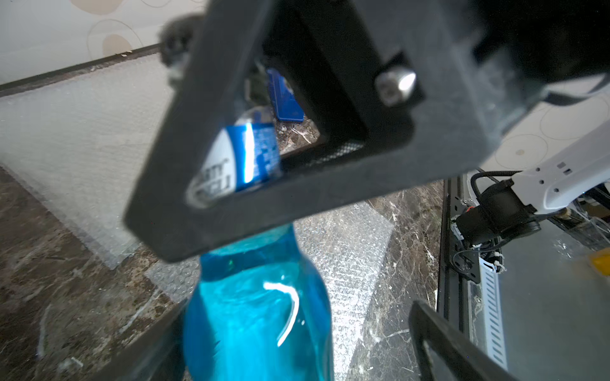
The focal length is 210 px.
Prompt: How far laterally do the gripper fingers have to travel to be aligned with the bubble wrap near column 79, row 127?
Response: left 30.9 cm

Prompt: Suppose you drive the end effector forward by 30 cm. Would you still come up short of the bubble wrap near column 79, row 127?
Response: no

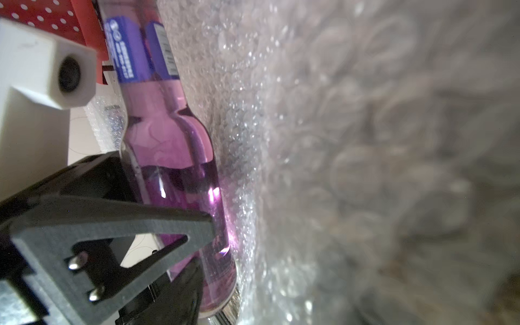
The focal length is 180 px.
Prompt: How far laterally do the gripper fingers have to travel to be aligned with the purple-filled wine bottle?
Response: left 5.9 cm

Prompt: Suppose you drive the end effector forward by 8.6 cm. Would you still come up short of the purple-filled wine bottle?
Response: no

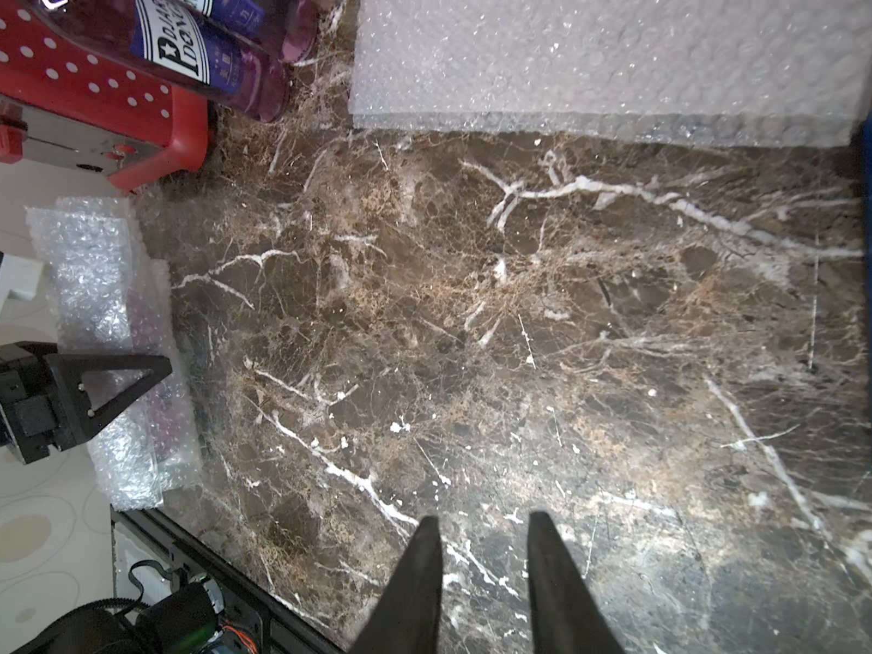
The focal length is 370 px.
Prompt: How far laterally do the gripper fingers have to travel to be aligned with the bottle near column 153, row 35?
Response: left 22.2 cm

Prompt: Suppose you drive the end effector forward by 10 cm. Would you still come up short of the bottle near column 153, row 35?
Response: yes

